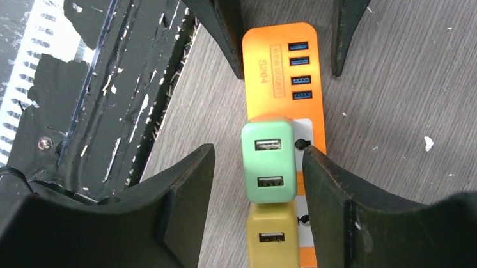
**If a horizontal line swept down the image from its top edge, which would it touch first, the orange power strip or the green plug seen at column 268, row 135?
1) the green plug
2) the orange power strip**
2)

**Zoomed in at the top of this image and scrolling down, which of the orange power strip or the green plug seen at column 268, row 135 comes into view first?
1) the green plug
2) the orange power strip**
2)

